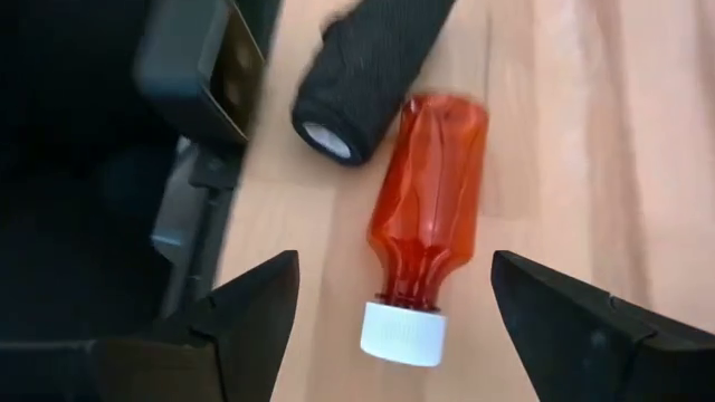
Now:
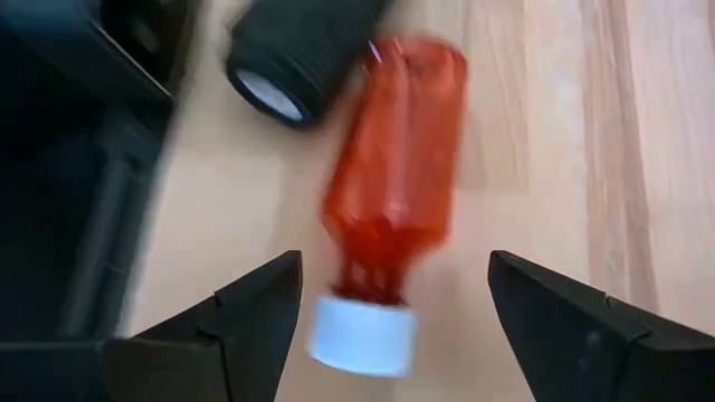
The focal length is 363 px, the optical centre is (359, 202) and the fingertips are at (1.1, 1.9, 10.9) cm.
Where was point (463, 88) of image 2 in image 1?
[484, 134]
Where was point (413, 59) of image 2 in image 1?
[443, 111]
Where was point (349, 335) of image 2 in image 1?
[391, 332]
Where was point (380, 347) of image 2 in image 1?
[416, 343]
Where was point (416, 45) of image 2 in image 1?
[445, 99]
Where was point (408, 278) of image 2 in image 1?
[438, 288]
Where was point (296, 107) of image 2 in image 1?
[348, 149]
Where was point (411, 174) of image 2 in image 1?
[441, 204]
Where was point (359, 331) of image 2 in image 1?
[399, 329]
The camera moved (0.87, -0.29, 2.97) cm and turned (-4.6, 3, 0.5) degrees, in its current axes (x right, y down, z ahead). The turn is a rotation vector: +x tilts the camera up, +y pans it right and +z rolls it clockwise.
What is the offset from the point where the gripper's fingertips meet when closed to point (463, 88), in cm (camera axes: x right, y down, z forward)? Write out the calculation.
In image 1: (484, 134)
Lens distortion: small
With the camera's turn undone = (484, 134) rotated by (4.6, -3, -0.5) degrees = (464, 104)
Shift in y = 104 - 88 = 16 px
Pixels from centre = 104 - 202 = -98 px
Depth = (focal length * move down - pixels from centre * move ahead) / shift = (363 * (-0.29) - (-98) * 2.97) / 16 = (-105.27 - (-291.06)) / 16 = 185.79 / 16 = 11.6 cm
Right of the camera = (x - centre x) * depth / focal length = (463 - 359) * 11.6 / 363 = 3.3 cm
Down from the camera = (y - centre y) * depth / focal length = (88 - 202) * 11.6 / 363 = -3.6 cm
Offset = (right, down, depth) - fingertips = (3.3, -3.6, 11.6) - (1.1, 1.9, 10.9) = (2.2, -5.5, 0.7) cm
Would closing now pinch that exact spot? no
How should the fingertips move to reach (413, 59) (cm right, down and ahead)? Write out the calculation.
In image 1: (443, 111)
Lens distortion: small
With the camera's turn undone = (443, 111) rotated by (4.6, -3, -0.5) degrees = (424, 80)
Shift in y = 80 - 59 = 21 px
Pixels from centre = 80 - 202 = -122 px
Depth = (focal length * move down - pixels from centre * move ahead) / shift = (363 * (-0.29) - (-122) * 2.97) / 21 = (-105.27 - (-362.34)) / 21 = 257.07 / 21 = 12.2 cm
Right of the camera = (x - centre x) * depth / focal length = (413 - 359) * 12.2 / 363 = 1.8 cm
Down from the camera = (y - centre y) * depth / focal length = (59 - 202) * 12.2 / 363 = -4.8 cm
Offset = (right, down, depth) - fingertips = (1.8, -4.8, 12.2) - (1.1, 1.9, 10.9) = (0.7, -6.7, 1.3) cm
Would closing now pinch that exact spot? no
